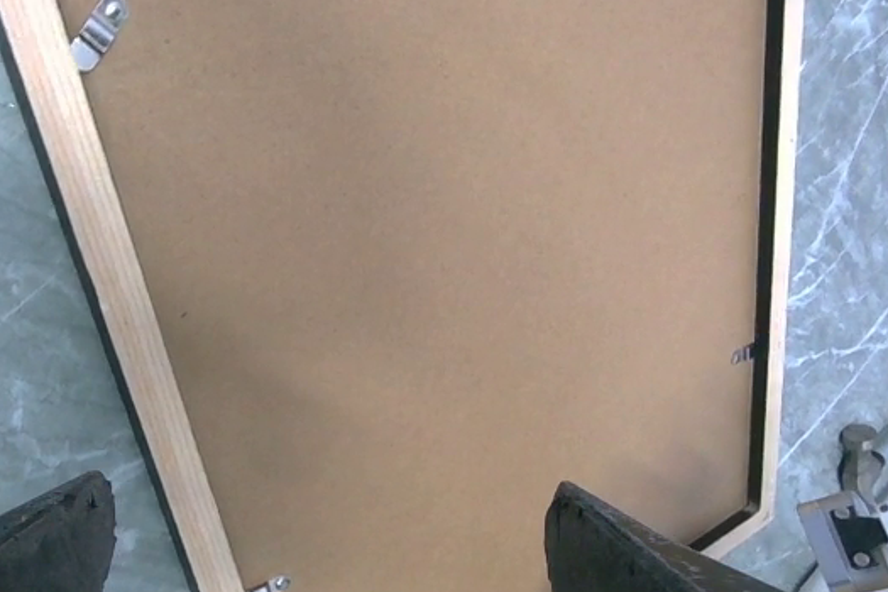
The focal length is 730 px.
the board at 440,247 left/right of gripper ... Right.
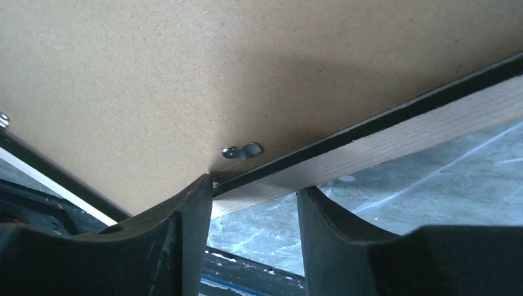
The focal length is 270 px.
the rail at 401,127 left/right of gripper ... Right.
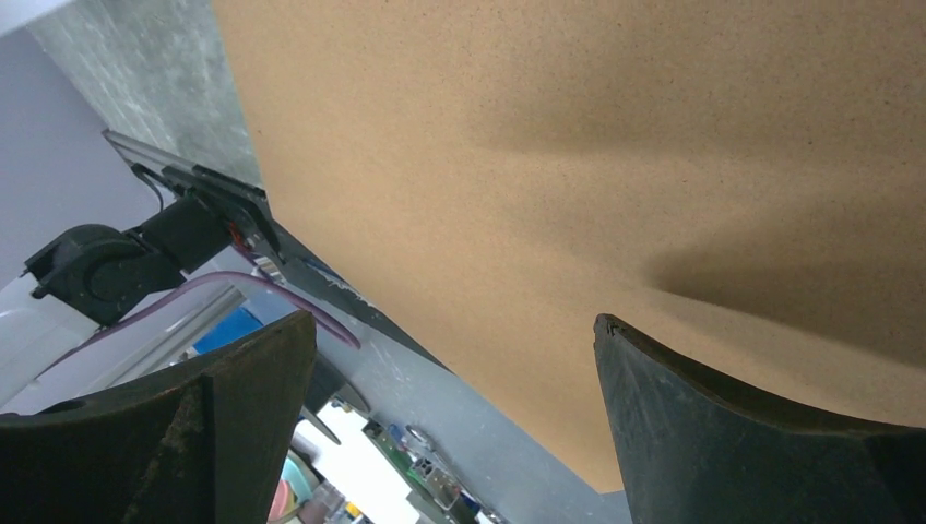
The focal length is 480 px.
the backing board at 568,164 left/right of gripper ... Right.
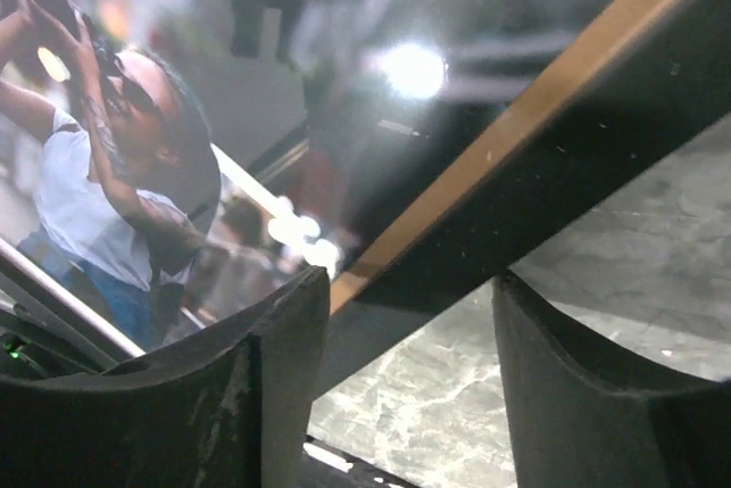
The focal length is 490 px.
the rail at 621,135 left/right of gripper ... Right.
